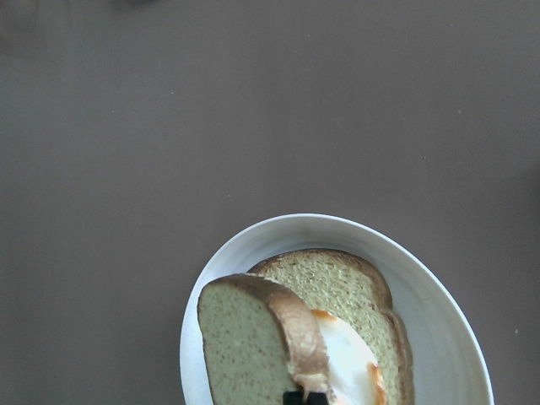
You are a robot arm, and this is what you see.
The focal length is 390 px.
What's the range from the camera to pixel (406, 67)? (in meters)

about 0.24 m

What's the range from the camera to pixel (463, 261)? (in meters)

about 0.22 m

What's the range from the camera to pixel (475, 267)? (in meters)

about 0.22 m

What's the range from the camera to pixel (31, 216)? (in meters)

about 0.44 m

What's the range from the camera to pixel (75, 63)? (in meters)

about 0.41 m

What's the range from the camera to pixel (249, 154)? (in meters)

about 0.29 m

